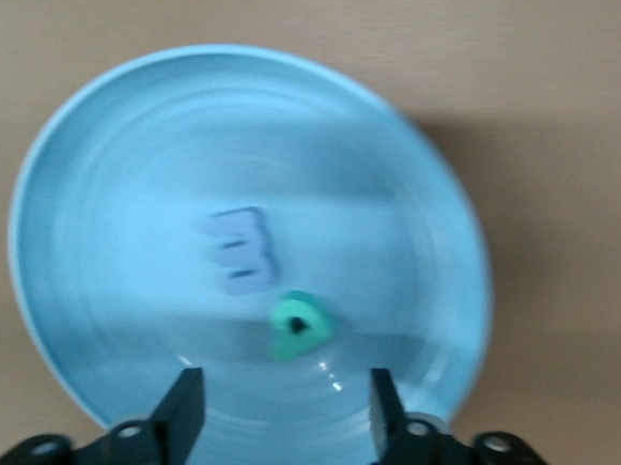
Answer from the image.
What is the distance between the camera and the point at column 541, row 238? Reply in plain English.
The point at column 541, row 238 sits about 161 millimeters away.
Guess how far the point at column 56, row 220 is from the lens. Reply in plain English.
174 millimeters from the camera.
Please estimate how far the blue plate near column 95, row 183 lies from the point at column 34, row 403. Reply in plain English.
144 millimeters or so.
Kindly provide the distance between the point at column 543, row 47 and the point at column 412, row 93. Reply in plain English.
Around 46 millimeters, point to point.
